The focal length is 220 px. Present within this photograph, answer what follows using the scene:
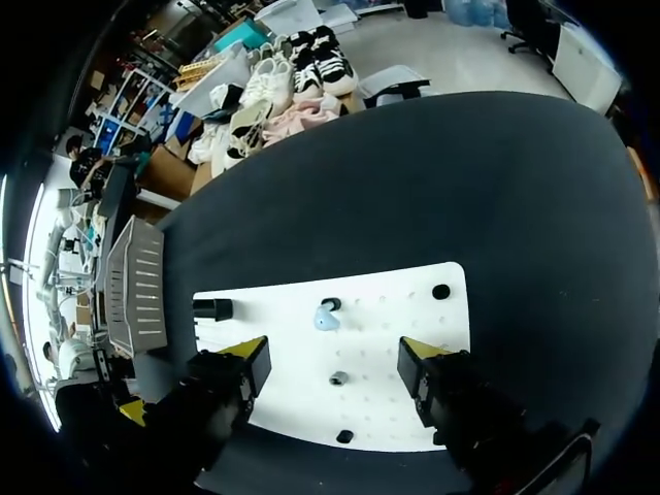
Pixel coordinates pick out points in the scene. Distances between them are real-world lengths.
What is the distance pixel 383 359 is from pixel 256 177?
23.3 centimetres

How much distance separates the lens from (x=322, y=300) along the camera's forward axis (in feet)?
0.525

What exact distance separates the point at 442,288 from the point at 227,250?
0.227 metres

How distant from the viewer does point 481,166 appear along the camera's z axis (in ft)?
0.468

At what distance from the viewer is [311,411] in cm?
16.0

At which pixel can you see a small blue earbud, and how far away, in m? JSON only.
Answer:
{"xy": [327, 319], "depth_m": 0.135}

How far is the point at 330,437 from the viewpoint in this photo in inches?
5.89

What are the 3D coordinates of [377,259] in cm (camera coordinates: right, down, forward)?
(3.4, 0.0, 16.7)

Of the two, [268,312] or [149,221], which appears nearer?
[268,312]

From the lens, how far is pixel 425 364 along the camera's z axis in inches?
3.02

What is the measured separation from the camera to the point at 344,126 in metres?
0.200

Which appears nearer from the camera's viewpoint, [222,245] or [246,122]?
[222,245]

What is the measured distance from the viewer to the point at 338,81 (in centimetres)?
46.3

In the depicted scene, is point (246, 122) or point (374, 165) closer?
point (374, 165)

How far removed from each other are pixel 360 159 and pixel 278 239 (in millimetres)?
109

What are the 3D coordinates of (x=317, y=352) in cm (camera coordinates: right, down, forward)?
(-1.4, 7.7, 16.7)

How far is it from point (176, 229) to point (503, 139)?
0.469 meters

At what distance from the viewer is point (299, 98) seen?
1.709ft
